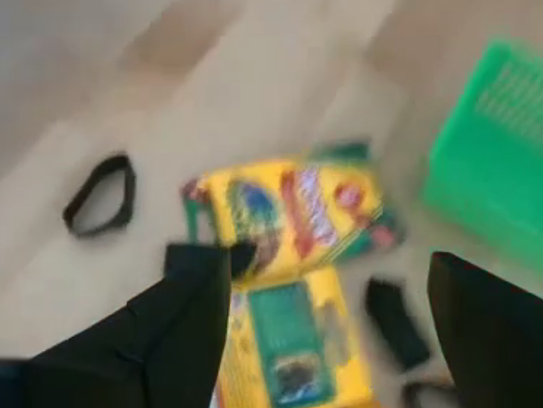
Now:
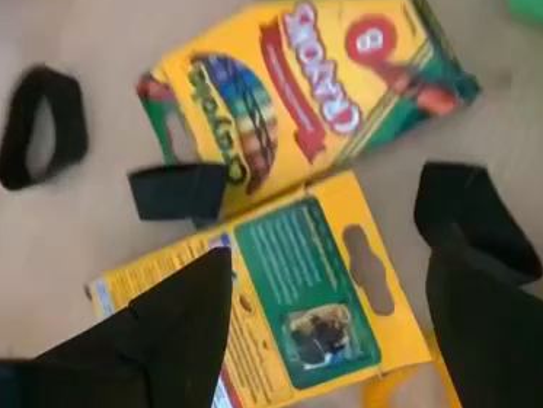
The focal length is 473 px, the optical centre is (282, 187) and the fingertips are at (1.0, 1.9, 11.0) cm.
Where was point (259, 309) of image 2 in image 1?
[255, 351]
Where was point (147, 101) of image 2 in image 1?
[186, 200]
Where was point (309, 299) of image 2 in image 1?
[292, 348]
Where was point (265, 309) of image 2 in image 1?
[260, 352]
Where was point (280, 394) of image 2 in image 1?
out of view
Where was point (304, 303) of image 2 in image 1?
[289, 351]
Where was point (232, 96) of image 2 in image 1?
[254, 210]
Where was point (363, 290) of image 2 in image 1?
[330, 347]
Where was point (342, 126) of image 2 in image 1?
[325, 241]
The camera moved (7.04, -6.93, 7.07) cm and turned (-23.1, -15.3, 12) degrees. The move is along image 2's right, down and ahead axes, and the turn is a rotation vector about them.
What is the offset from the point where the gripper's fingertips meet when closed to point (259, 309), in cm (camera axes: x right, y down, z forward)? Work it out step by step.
Match in image 1: (255, 351)
Lens distortion: small
Corrected for the turn = (255, 351) rotated by (23.1, 15.3, -12) degrees = (396, 145)
Parallax in y = 145 - 309 = -164 px
Pixels from centre = 145 - 187 = -42 px
Depth = (focal length · move down - pixels from centre · move ahead) / parallax = (473 · (-6.93) - (-42) · 7.07) / (-164) = (-3277.89 - (-296.94)) / (-164) = -2980.95 / (-164) = 18.2 cm
Right of the camera = (x - centre x) · depth / focal length = (259 - 282) · 18.2 / 473 = -0.9 cm
Down from the camera = (y - centre y) · depth / focal length = (309 - 187) · 18.2 / 473 = 4.7 cm
Offset = (right, down, depth) - fingertips = (-0.9, 4.7, 18.2) - (1.0, 1.9, 11.0) = (-1.9, 2.8, 7.2) cm
If I closed now, would that point be between the fingertips? no
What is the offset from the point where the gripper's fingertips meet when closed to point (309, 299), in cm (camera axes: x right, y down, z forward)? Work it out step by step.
Match in image 1: (292, 348)
Lens distortion: small
Corrected for the turn = (292, 348) rotated by (23.1, 15.3, -12) degrees = (433, 135)
Parallax in y = 135 - 299 = -164 px
Pixels from centre = 135 - 187 = -52 px
Depth = (focal length · move down - pixels from centre · move ahead) / parallax = (473 · (-6.93) - (-52) · 7.07) / (-164) = (-3277.89 - (-367.64)) / (-164) = -2910.25 / (-164) = 17.7 cm
Right of the camera = (x - centre x) · depth / focal length = (309 - 282) · 17.7 / 473 = 1.0 cm
Down from the camera = (y - centre y) · depth / focal length = (299 - 187) · 17.7 / 473 = 4.2 cm
Offset = (right, down, depth) - fingertips = (1.0, 4.2, 17.7) - (1.0, 1.9, 11.0) = (0.0, 2.3, 6.7) cm
If I closed now, would that point be between the fingertips? no
